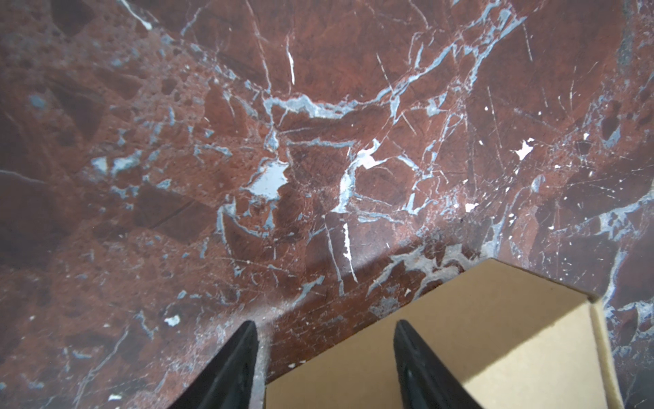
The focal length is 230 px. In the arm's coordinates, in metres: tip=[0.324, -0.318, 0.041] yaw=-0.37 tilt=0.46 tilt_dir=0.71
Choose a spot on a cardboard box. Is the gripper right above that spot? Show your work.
Cardboard box: at (532, 357)
Where the gripper would land: (313, 299)
Error right in the image ~ 0.084 m
Error up in the image ~ -0.010 m
Image right, in the arm's axes = (cos(yaw), sin(yaw)) = (cos(-0.37), sin(-0.37)) = (0.932, -0.362)
Image up, in the arm's axes = (-sin(yaw), cos(yaw)) = (0.362, 0.932)
Move = error right * image right + error up * image up = 0.084 * (0.932, -0.362) + (-0.010) * (0.362, 0.932) = (0.075, -0.040) m
Goal = tip + move = (0.324, -0.318) + (0.075, -0.040) = (0.399, -0.358) m
Length of the move = sqrt(0.075**2 + (-0.040)**2) = 0.085 m
Lined up (within 0.02 m)? 0.085 >= 0.02, so no
